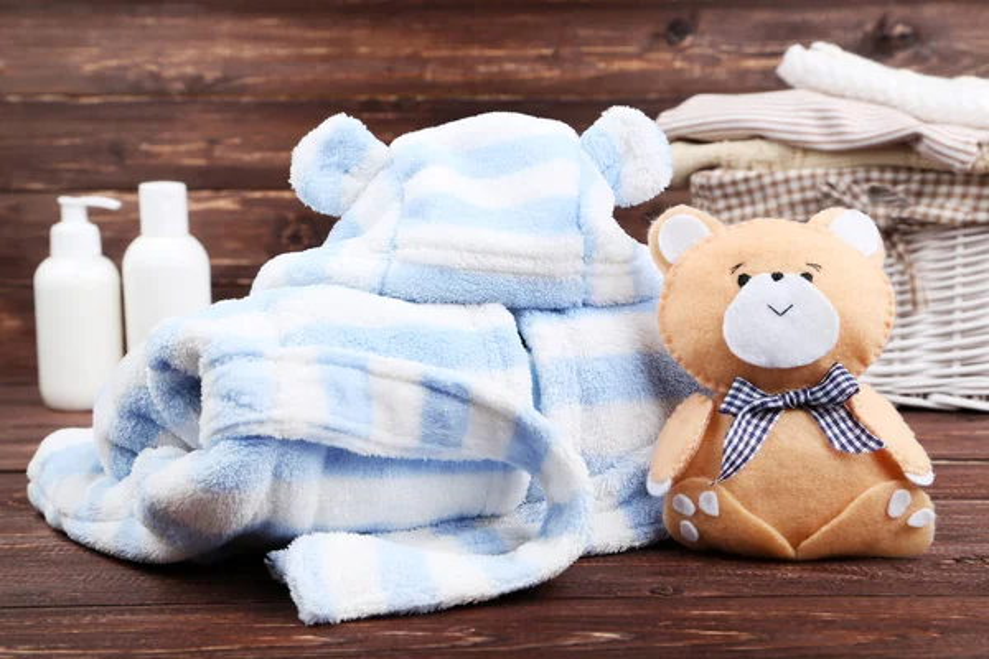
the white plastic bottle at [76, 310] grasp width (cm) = 8
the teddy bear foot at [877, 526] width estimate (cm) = 4
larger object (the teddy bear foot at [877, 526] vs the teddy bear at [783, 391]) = teddy bear
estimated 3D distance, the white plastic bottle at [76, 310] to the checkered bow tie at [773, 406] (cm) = 83
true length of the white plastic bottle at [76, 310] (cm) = 20
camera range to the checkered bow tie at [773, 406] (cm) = 113
